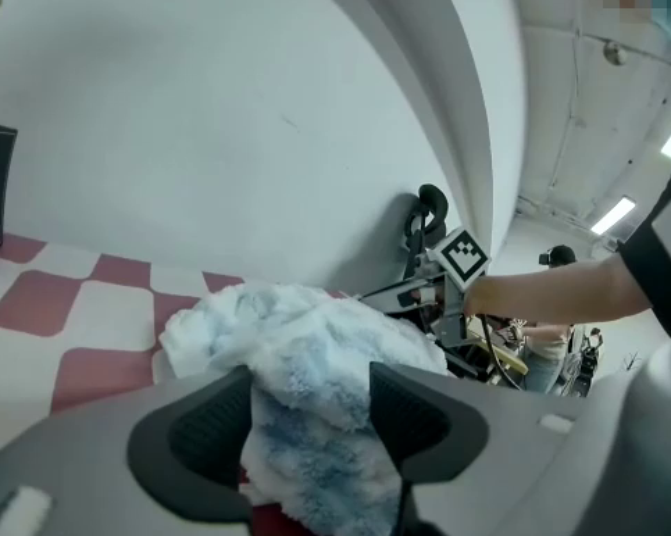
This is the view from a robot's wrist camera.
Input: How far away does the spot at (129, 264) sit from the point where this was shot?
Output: around 7.2 in
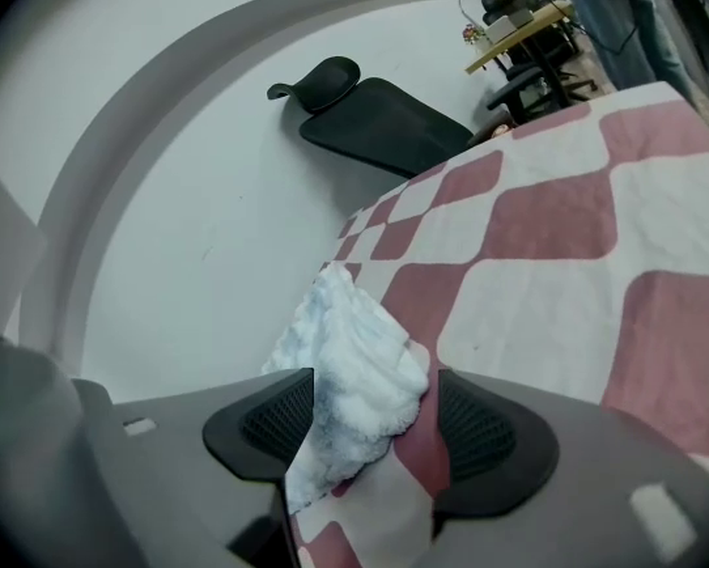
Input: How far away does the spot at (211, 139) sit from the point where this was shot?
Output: around 16.4 in
